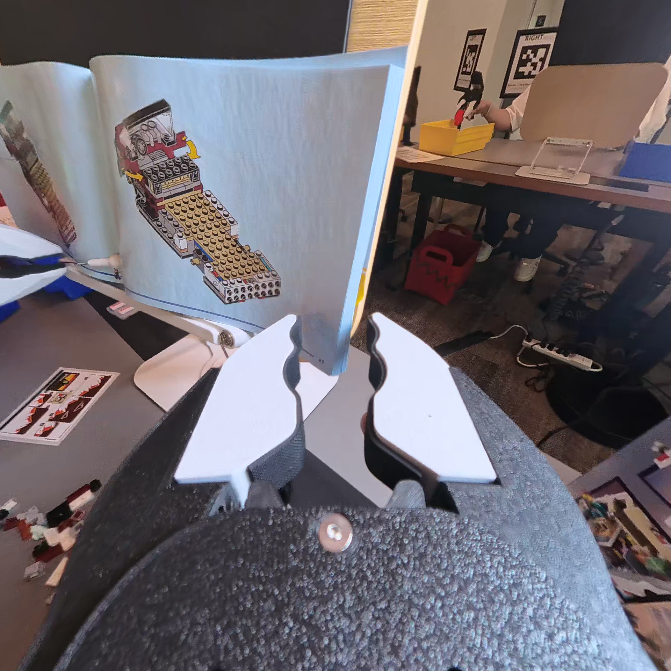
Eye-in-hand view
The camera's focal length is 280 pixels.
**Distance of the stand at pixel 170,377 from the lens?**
Maybe 35.3 cm.

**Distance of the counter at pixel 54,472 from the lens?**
Maybe 27.3 cm.

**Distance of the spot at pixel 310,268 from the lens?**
Maybe 13.3 cm.

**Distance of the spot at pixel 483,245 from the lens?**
Maybe 181.5 cm.

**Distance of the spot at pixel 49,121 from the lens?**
Maybe 18.1 cm.

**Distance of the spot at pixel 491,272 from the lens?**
Maybe 195.6 cm.

